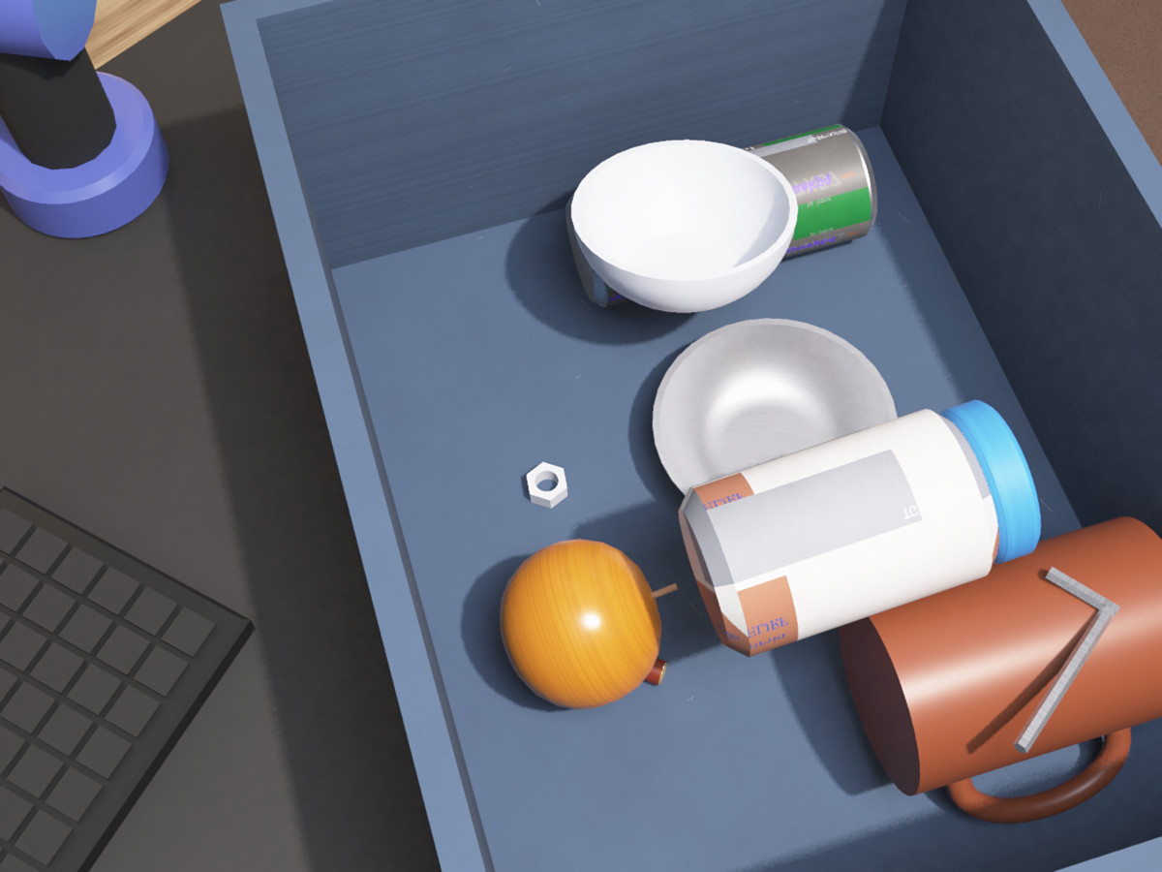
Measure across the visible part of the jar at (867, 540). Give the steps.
Physical size ≈ 6.1 cm
Edge pixels: (834, 439), (890, 608)
Size in the image = sqrt((890 - 834)^2 + (608 - 439)^2) = 178 px
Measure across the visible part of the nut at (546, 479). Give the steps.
Physical size ≈ 2.1 cm
Edge pixels: (543, 462), (551, 508)
Size in the image = sqrt((551 - 543)^2 + (508 - 462)^2) = 47 px
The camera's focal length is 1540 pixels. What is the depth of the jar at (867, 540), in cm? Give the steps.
Distance = focal length * physical size / size in the image = 1540 * 6.1 / 178 = 52.8 cm
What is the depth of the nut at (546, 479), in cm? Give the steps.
Distance = focal length * physical size / size in the image = 1540 * 2.1 / 47 = 68.8 cm
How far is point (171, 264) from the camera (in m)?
0.735
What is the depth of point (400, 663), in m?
0.459
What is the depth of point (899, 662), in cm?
53.2
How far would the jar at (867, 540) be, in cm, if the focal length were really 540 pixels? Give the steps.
Distance = focal length * physical size / size in the image = 540 * 6.1 / 178 = 18.5 cm
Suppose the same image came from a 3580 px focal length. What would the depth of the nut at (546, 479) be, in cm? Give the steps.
Distance = focal length * physical size / size in the image = 3580 * 2.1 / 47 = 160.0 cm
